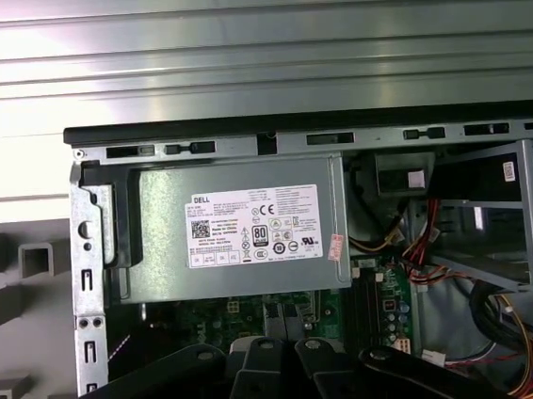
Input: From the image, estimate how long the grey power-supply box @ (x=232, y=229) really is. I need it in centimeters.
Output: 11.8 centimeters.
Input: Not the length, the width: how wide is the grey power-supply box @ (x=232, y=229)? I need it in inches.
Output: 3.0 inches.
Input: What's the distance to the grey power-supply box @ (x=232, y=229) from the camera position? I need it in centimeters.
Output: 21.5 centimeters.
